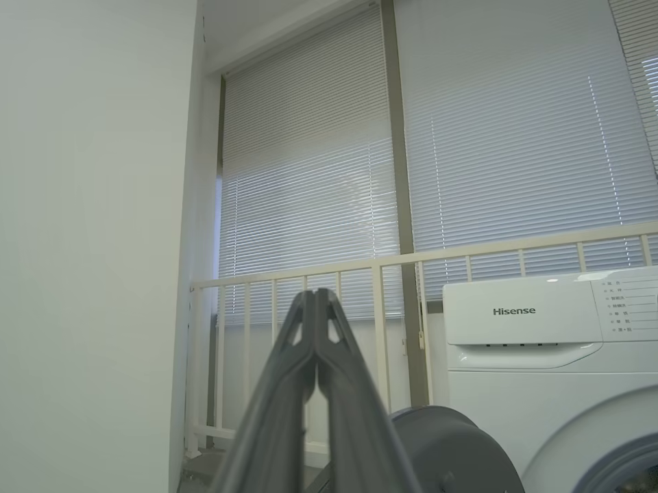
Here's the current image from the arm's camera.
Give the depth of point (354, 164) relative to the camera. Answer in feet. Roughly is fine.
5 feet.
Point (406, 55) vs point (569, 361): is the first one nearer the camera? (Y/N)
N.
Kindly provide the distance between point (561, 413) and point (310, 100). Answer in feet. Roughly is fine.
5 feet.
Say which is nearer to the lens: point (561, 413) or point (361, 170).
Point (561, 413).
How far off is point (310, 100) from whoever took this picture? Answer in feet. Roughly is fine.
5 feet.
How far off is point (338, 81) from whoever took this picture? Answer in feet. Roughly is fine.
5 feet.
